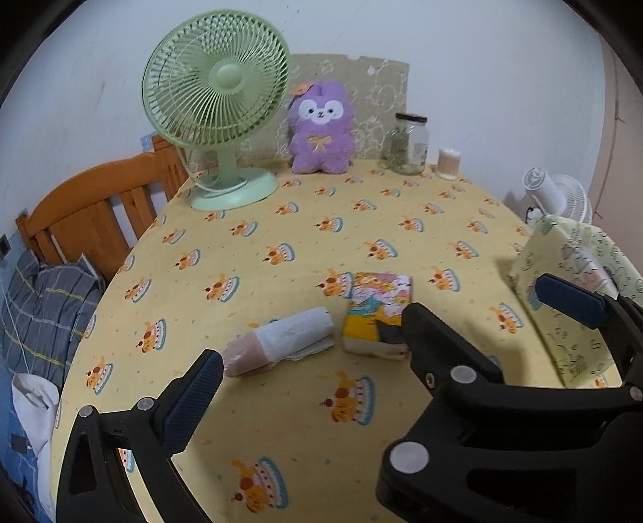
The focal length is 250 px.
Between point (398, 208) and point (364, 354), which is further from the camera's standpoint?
point (398, 208)

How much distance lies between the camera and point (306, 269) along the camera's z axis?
258 millimetres

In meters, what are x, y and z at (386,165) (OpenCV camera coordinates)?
(0.150, -0.280, 0.540)

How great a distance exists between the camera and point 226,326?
20.4 centimetres

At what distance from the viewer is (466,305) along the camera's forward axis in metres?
0.22

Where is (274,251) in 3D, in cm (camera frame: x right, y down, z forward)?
(-5.8, -3.4, 28.3)

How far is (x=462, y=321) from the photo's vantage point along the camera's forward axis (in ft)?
0.67

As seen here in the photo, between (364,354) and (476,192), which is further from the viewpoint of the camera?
(476,192)

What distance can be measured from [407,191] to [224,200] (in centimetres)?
32.6

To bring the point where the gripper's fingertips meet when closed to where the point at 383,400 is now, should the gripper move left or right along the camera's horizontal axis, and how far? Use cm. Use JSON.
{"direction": "right", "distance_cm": 4.2}

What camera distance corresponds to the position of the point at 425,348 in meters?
0.07

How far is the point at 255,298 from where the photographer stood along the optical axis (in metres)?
0.23

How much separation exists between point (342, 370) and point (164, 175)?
62.2cm

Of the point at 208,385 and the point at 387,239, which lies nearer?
the point at 208,385

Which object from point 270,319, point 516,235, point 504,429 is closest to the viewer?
point 504,429

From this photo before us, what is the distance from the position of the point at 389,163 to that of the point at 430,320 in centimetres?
53.2

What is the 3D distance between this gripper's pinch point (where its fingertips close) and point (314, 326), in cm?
5.4

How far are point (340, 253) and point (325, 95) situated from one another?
1.271 ft

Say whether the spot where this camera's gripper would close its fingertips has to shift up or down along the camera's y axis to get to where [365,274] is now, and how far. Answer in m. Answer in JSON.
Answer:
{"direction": "up", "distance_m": 0.041}

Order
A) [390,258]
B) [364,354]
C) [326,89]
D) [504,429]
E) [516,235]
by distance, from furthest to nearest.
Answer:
1. [326,89]
2. [516,235]
3. [390,258]
4. [364,354]
5. [504,429]

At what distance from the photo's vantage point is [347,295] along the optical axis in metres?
0.23

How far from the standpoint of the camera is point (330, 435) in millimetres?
139

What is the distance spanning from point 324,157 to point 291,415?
460mm

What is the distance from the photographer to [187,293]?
232 millimetres

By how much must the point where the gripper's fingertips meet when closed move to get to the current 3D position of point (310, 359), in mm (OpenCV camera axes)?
(-10, 25, 51)

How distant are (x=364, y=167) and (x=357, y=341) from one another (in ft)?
1.53

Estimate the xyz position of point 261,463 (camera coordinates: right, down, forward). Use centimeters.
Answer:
(-3.9, 11.5, 12.2)
